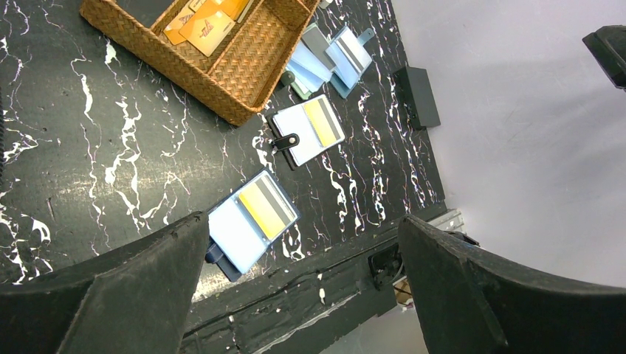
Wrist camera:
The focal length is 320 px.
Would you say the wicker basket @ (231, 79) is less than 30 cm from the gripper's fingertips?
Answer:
no
